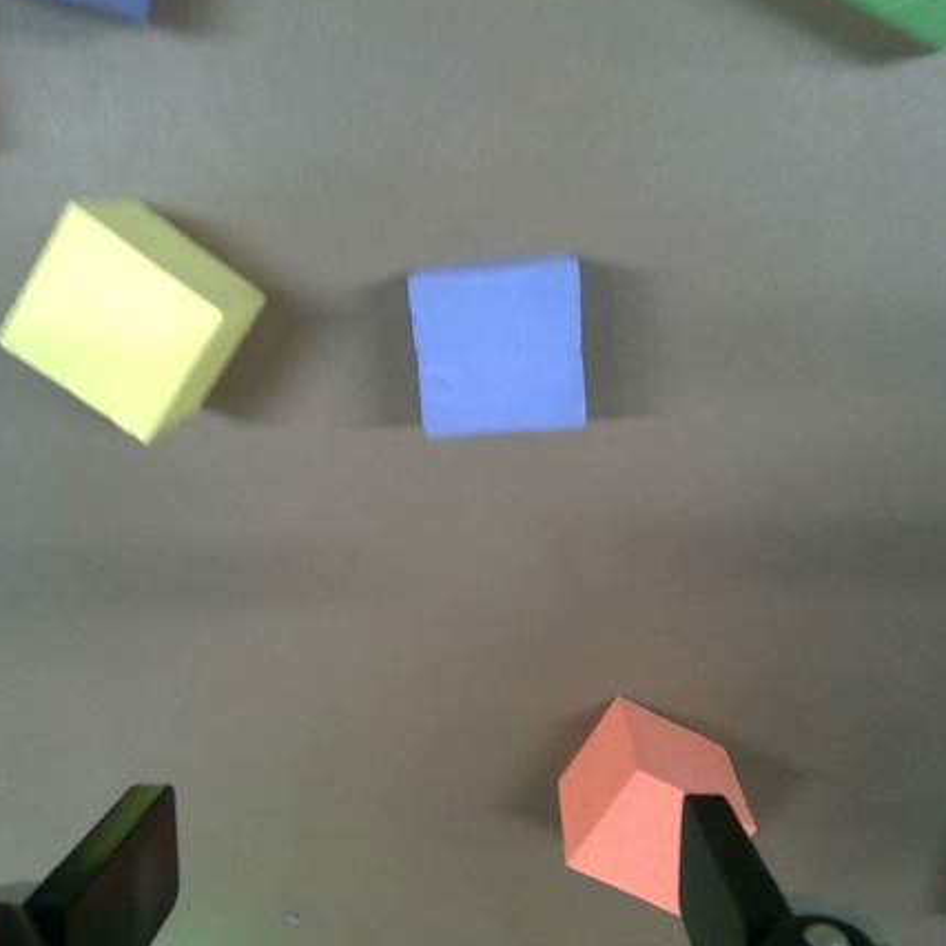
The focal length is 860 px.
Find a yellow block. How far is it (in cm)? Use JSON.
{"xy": [129, 317], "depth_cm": 30.4}
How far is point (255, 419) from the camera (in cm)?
37.7
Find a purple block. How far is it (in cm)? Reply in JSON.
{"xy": [499, 344], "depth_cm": 30.3}
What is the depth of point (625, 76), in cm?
32.6
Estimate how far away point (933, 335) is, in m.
0.354
